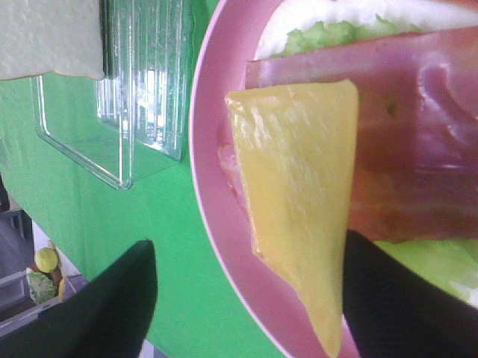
In gripper terms, how much left/right and up/down until the tool tip points at the plate near (240, 20)?
0.1 inches right and 2.9 inches up
Quick one: gripper-relative move to the slice near (294, 130), all three components?
0.7 inches right, 1.6 inches up and 0.3 inches forward
Tell me the distance from the viewpoint to the plate near (240, 20).
6.8 inches
